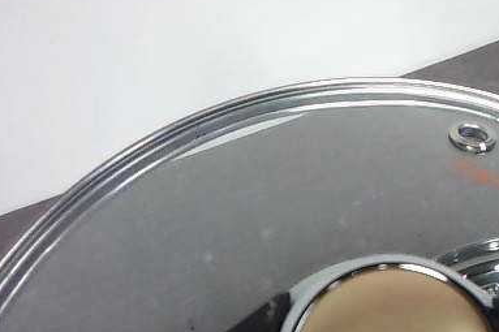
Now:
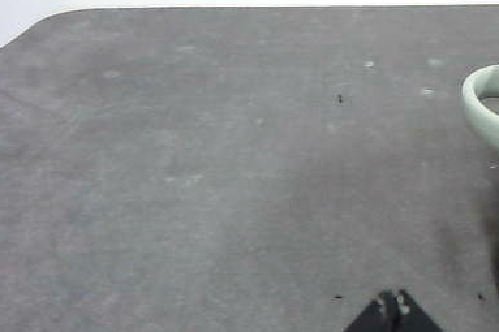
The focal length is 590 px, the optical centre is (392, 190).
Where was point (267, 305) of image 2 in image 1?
out of view
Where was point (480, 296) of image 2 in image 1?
out of view
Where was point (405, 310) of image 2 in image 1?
on the gripper
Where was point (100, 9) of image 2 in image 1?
out of view
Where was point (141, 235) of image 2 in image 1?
out of view
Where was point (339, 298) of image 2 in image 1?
out of view
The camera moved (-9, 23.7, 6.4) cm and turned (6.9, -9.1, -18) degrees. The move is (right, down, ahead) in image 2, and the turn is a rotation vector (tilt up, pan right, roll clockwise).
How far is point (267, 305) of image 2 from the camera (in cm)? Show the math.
In image 1: out of view, so can't triangulate
Depth by eye: about 29.9 cm
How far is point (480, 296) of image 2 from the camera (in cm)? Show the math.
In image 1: out of view, so can't triangulate
Depth by eye: about 30.5 cm
